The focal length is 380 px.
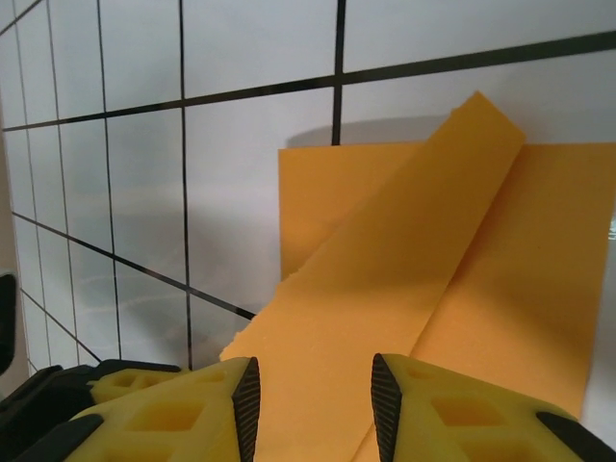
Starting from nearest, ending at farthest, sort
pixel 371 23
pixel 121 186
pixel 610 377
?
pixel 610 377 < pixel 371 23 < pixel 121 186

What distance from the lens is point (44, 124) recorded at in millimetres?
351

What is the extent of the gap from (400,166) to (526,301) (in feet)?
0.171

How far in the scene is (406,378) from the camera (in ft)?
0.248

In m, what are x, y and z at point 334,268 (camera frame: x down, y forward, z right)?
(0.011, 0.130, 0.009)

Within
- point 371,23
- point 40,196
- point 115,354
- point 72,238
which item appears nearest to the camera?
point 371,23

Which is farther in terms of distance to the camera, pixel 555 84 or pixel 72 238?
pixel 72 238

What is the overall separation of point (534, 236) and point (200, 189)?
151 mm

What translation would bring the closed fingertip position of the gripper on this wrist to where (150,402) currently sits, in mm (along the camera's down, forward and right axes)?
(-3, -23, -31)

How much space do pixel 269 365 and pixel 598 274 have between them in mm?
114

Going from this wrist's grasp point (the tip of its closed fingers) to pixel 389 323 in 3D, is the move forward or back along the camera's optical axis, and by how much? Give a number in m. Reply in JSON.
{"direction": "forward", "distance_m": 0.029}

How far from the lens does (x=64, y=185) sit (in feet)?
1.096

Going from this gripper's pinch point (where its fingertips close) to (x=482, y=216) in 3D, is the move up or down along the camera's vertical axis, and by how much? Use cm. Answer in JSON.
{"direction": "up", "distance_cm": 3.9}

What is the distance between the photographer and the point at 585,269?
3.58 inches

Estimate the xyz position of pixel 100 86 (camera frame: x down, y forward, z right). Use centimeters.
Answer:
(-10.3, 26.0, -14.3)

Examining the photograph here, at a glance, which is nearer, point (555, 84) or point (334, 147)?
point (555, 84)

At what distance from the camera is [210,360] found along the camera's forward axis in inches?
8.16

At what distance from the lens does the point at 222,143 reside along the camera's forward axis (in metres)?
0.177

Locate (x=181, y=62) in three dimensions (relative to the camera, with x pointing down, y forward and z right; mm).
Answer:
(-88, 192, -64)

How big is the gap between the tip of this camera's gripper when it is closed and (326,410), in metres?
0.059

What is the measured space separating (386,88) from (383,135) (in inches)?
0.57

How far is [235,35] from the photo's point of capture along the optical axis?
0.534 feet

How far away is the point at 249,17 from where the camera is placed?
0.511 feet

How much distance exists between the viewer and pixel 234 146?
0.564ft

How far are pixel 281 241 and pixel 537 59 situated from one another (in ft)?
0.344

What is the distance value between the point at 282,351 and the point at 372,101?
9.8 cm

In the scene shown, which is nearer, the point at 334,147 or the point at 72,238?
the point at 334,147
